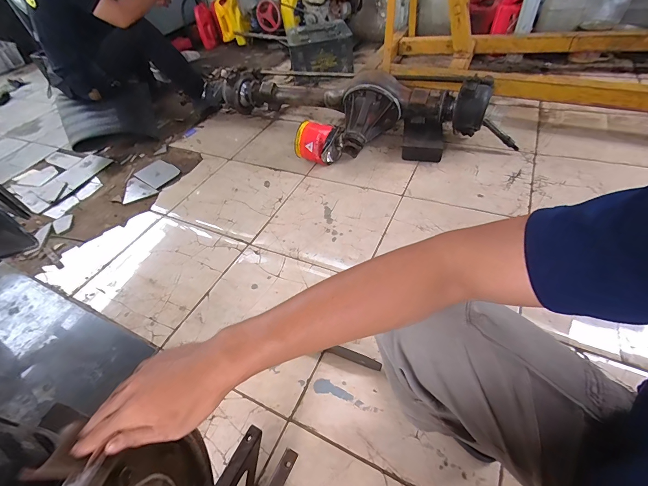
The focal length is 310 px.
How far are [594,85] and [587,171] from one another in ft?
1.14

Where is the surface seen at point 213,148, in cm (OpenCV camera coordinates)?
(-53.7, -45.9, 152.7)

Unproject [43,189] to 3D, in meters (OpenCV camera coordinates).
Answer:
(-1.263, -0.240, 1.414)

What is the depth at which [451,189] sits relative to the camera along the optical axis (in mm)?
1151

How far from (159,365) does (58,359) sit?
81.1 cm

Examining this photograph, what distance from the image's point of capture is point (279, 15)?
83.67 inches

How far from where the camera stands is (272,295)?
91.2cm

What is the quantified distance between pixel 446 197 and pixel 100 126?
1609 millimetres

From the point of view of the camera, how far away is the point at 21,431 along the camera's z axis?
0.36 m

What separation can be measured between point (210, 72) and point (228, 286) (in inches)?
71.21

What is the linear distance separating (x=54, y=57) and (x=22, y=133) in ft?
2.40

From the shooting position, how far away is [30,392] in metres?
0.79

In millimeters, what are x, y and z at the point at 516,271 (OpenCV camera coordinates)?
(146, 21, 239)

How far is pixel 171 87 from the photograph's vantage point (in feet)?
6.41

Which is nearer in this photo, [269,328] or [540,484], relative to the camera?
[269,328]

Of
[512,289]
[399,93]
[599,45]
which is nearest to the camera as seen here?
[512,289]

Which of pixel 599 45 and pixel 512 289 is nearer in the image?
pixel 512 289

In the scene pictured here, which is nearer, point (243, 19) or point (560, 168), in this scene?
point (560, 168)

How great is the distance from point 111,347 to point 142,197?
692 millimetres

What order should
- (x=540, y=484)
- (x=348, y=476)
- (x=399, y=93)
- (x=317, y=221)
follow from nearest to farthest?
(x=540, y=484) < (x=348, y=476) < (x=317, y=221) < (x=399, y=93)

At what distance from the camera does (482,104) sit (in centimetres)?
115.6

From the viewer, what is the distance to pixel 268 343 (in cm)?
28.3

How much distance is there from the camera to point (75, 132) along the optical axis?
4.902 feet
